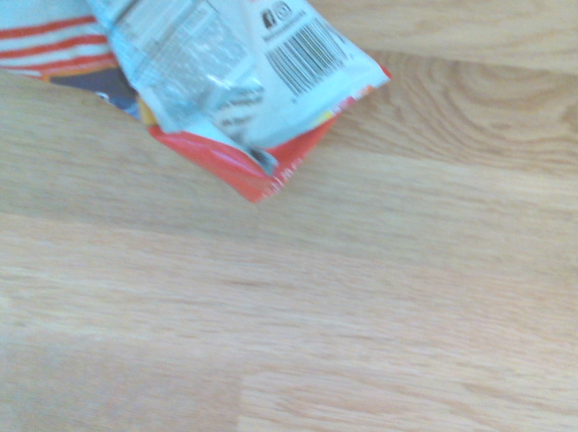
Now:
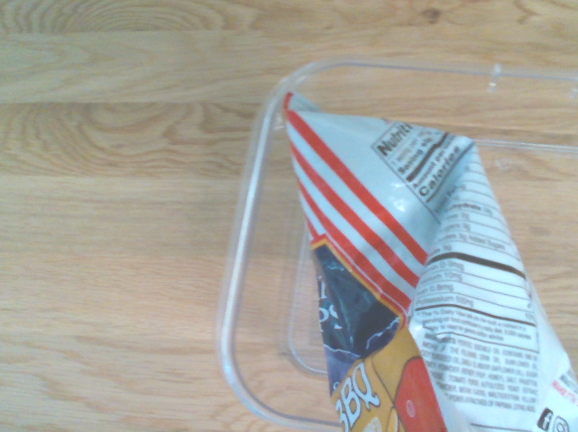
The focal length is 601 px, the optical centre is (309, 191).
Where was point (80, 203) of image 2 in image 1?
[452, 200]
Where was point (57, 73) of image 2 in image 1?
[408, 14]
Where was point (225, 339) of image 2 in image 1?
out of view
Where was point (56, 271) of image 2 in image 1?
[424, 295]
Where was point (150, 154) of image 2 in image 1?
[547, 141]
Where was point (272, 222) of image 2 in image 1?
out of view
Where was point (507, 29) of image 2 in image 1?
out of view
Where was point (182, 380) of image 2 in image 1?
out of view
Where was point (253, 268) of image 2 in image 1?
out of view
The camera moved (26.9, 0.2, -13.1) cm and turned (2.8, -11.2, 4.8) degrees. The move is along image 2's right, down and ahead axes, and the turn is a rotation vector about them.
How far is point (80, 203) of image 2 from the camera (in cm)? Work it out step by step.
In image 1: (452, 200)
Lens distortion: small
Corrected for the turn = (452, 200) rotated by (-2.8, 11.2, -4.8) degrees = (586, 213)
Disparity in x = 586 - 80 = 506 px
Pixels from centre = 586 - 309 = 277 px
Depth = (focal length * move right - pixels from centre * move ahead) / disparity = (601 * 26.9 - 277 * (-13.1)) / 506 = (16166.9 - (-3628.7)) / 506 = 19795.6 / 506 = 39.1 cm
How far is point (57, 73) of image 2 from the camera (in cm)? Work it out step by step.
In image 1: (408, 14)
Lens distortion: small
Corrected for the turn = (408, 14) rotated by (-2.8, 11.2, -4.8) degrees = (517, 25)
Disparity in x = 517 - 57 = 460 px
Pixels from centre = 517 - 309 = 208 px
Depth = (focal length * move right - pixels from centre * move ahead) / disparity = (601 * 26.9 - 208 * (-13.1)) / 460 = (16166.9 - (-2724.8)) / 460 = 18891.7 / 460 = 41.1 cm
